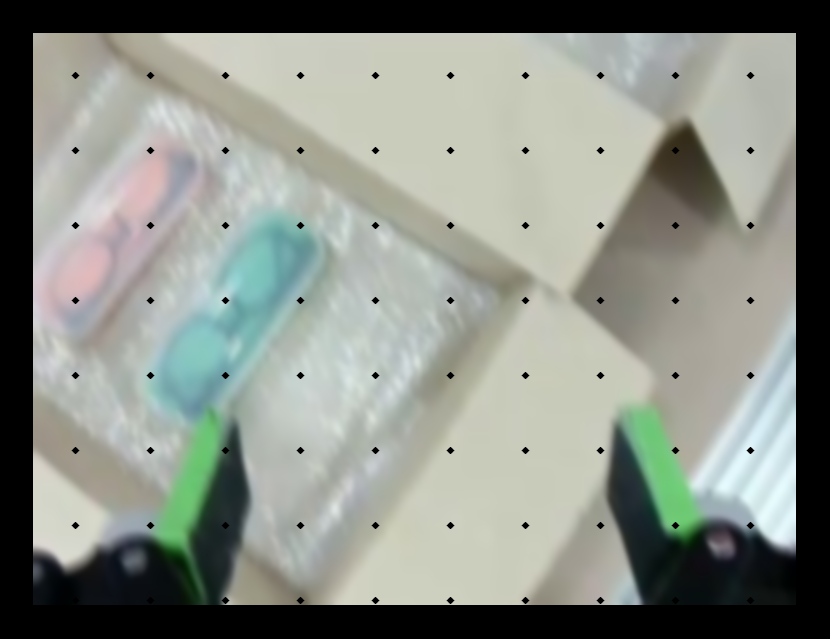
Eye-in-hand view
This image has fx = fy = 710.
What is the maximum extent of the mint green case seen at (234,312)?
Approximately 6.6 inches
